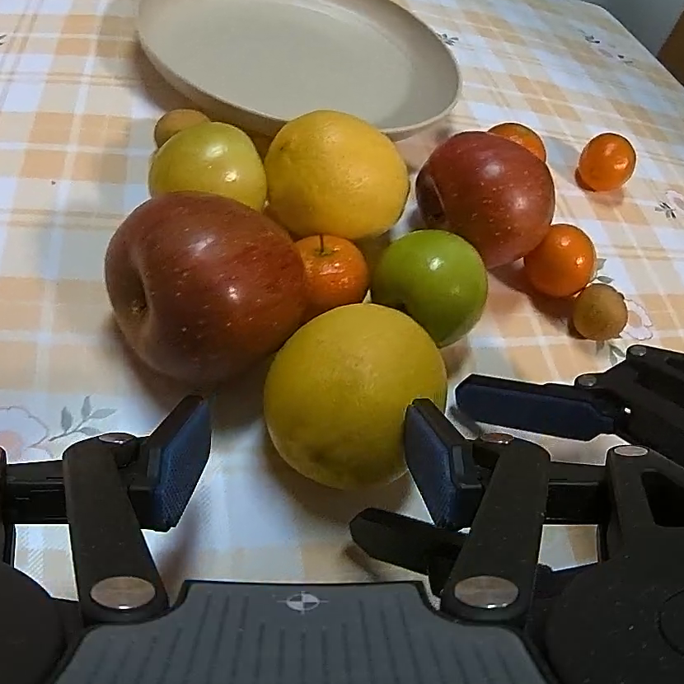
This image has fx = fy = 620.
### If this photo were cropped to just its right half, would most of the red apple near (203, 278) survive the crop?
no

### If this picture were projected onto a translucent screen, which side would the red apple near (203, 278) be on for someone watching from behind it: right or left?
right

